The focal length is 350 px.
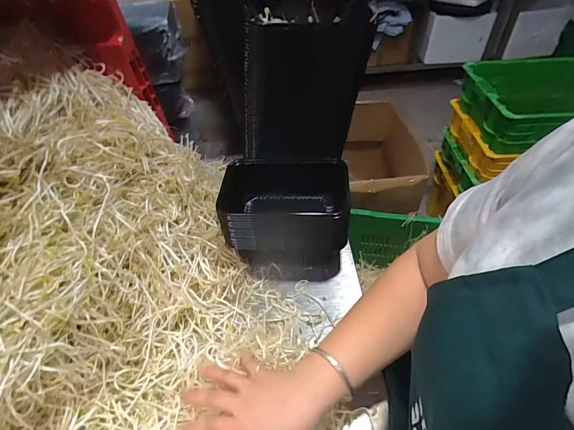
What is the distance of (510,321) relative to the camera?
20.5cm

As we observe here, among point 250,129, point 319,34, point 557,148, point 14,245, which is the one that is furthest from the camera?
point 250,129

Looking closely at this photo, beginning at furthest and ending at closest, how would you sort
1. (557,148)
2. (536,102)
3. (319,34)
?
(536,102) → (319,34) → (557,148)

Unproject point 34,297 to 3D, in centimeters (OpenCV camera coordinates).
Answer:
(-26.3, 8.6, 36.2)

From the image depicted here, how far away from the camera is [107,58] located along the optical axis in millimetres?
534

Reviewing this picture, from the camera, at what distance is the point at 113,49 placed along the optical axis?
521mm

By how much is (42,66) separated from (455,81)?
8.661 ft

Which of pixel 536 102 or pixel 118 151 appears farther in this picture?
pixel 536 102

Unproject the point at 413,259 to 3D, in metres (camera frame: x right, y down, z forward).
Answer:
(0.134, 0.048, 0.370)

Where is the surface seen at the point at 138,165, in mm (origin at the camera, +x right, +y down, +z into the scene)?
(-221, -74, 519)

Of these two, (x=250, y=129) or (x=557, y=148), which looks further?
(x=250, y=129)

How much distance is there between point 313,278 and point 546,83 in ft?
4.300

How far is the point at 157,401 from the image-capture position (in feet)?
1.333

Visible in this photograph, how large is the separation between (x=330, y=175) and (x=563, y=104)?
4.329 ft

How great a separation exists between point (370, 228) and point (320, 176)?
48.4cm

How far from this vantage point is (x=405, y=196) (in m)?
1.186

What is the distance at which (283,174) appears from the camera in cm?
53.7

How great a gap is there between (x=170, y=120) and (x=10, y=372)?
66.5 cm

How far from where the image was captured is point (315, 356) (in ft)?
1.149

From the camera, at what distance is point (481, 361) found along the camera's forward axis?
8.27 inches

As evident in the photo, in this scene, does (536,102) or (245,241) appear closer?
(245,241)

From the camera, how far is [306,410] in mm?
322

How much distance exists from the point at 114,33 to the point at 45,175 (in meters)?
0.237
